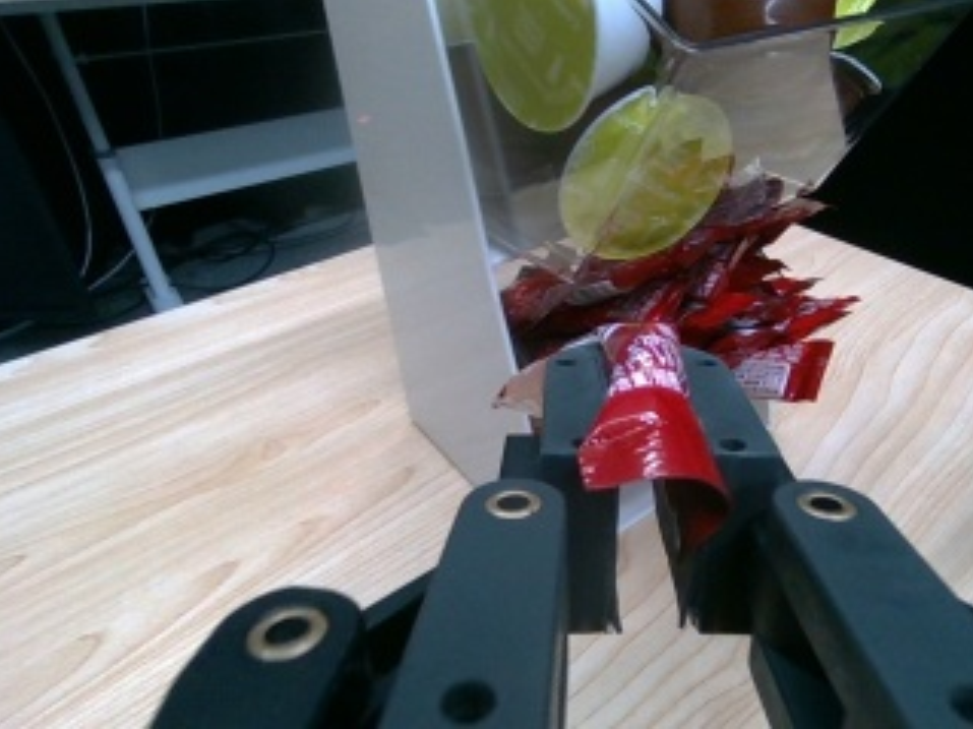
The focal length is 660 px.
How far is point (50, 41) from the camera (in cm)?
126.3
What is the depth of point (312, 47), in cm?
180.0
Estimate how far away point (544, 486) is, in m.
0.076
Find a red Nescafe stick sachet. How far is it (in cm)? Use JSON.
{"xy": [648, 443], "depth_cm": 8.0}
